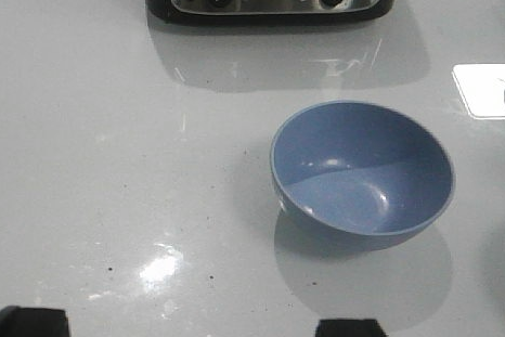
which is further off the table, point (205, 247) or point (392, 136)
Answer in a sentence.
It's point (392, 136).

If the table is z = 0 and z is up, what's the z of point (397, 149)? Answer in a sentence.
It's 30 millimeters up.

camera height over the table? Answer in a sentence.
It's 349 millimeters up.

